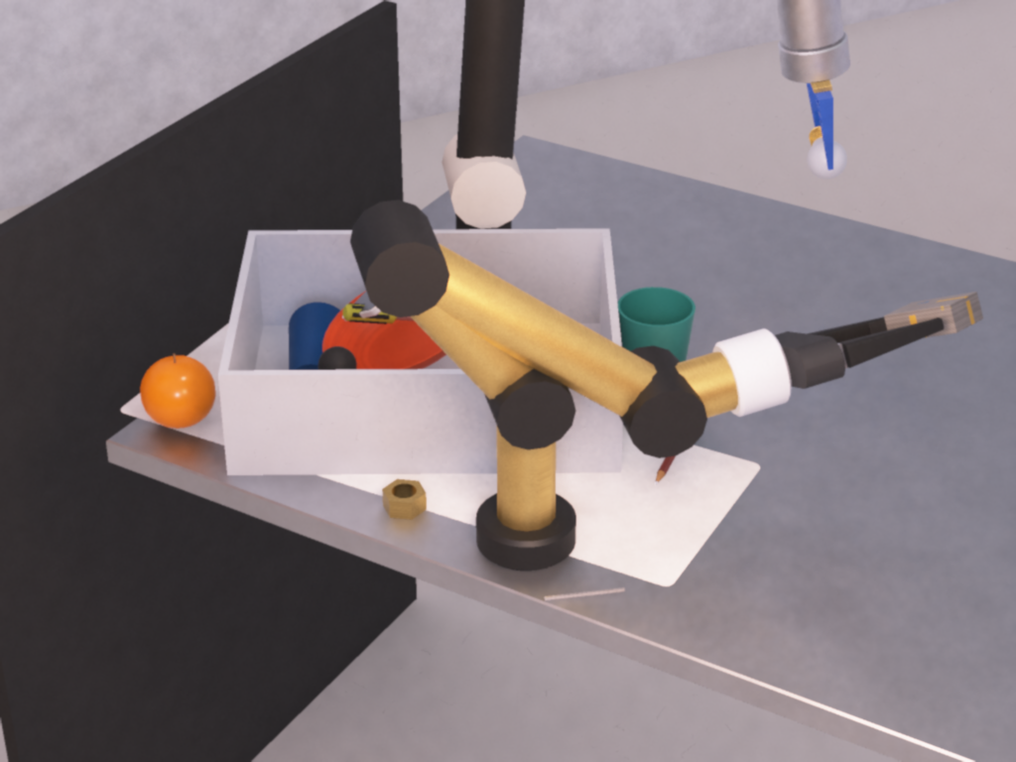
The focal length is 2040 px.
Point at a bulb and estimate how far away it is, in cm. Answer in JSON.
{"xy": [821, 159], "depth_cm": 234.1}
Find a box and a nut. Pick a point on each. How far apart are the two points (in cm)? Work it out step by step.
Box: at (944, 309), depth ≈ 190.0 cm
Nut: at (404, 499), depth ≈ 199.7 cm
Difference in the image plane ≈ 54.0 cm
Depth difference = 199.7 - 190.0 = 9.7 cm
Straight-line distance = √(difference in the image plane² + depth difference²) = √(54.0² + 9.7²) = 54.9 cm
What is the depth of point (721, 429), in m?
2.137
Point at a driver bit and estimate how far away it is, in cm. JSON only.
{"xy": [584, 593], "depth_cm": 189.9}
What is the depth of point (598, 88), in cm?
499.2
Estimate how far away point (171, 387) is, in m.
2.096
